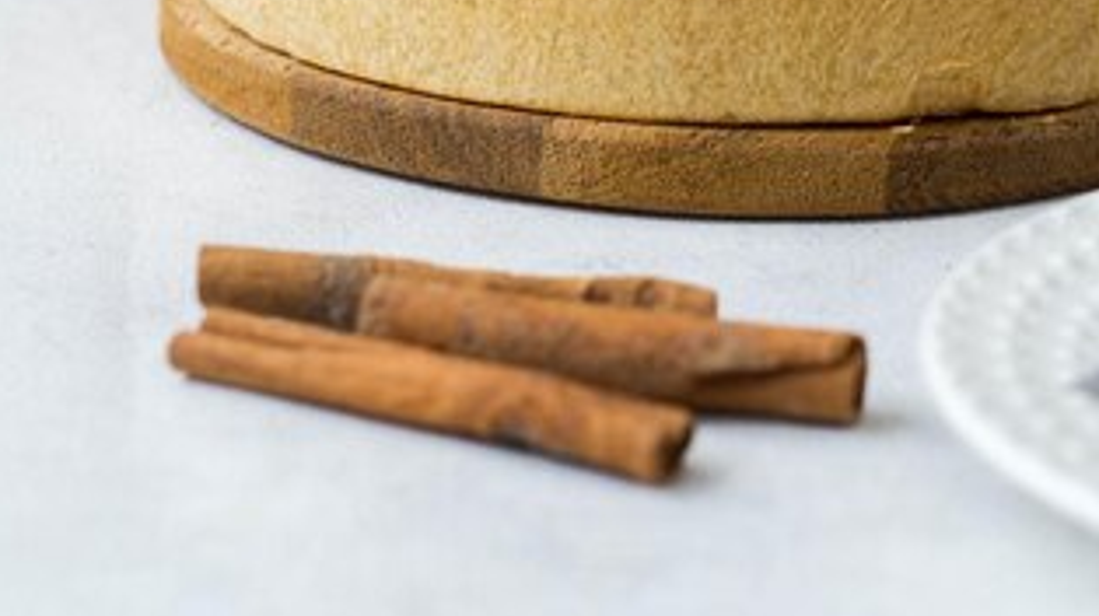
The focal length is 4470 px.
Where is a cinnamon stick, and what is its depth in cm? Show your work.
Position in the image: (435, 393)
Opposite edges: (176, 337), (687, 442)
Size in the image = √((687 - 176)² + (442 - 337)²) = 522 px
True size ≈ 9.0 cm
Depth = focal length · true size / size in the image = 4470 · 9.0 / 522 = 77.1 cm
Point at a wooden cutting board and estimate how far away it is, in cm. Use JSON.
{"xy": [729, 159], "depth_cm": 87.1}
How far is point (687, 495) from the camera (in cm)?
76.4
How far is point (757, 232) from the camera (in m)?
0.87
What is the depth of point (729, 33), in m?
0.87
